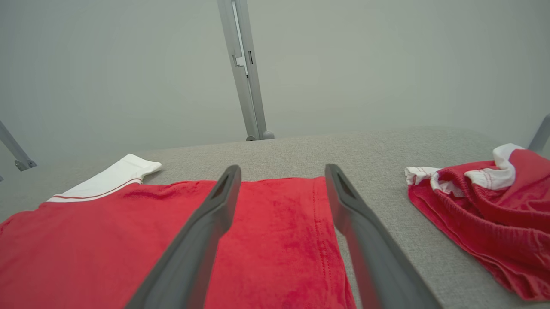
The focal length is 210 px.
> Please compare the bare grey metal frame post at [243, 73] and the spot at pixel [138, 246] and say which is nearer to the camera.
spot at pixel [138, 246]
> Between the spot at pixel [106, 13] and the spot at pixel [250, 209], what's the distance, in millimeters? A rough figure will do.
727
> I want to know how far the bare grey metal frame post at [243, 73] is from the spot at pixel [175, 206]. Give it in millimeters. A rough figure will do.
492
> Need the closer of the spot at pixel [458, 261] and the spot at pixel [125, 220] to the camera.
spot at pixel [458, 261]
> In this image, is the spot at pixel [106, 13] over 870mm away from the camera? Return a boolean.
false
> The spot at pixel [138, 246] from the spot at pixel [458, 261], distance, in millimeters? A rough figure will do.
312
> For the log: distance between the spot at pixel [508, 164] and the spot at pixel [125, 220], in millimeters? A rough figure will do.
432
